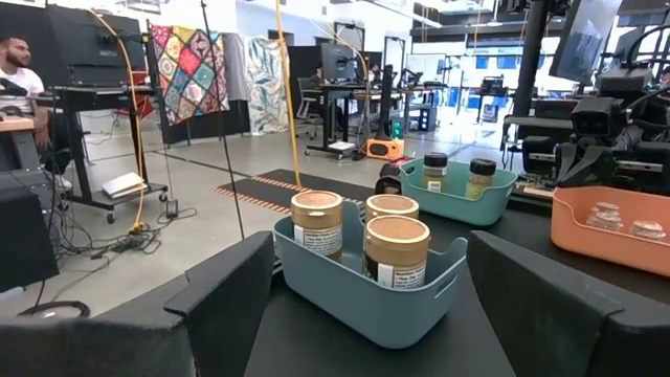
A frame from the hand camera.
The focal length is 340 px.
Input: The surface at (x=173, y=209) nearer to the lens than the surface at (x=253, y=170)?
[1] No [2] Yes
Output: [2]
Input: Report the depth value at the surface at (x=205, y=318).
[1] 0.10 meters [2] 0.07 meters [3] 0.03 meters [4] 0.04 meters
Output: [2]
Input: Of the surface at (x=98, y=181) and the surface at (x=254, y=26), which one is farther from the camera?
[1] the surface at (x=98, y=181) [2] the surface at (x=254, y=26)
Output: [2]
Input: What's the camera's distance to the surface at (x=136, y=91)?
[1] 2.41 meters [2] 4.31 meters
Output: [1]
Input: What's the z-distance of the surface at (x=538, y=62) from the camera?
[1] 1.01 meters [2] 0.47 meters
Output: [1]
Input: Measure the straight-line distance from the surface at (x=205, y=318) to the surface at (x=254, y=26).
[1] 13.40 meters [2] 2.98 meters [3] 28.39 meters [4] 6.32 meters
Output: [4]
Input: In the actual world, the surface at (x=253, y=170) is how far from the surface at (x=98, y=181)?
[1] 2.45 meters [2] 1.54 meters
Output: [2]
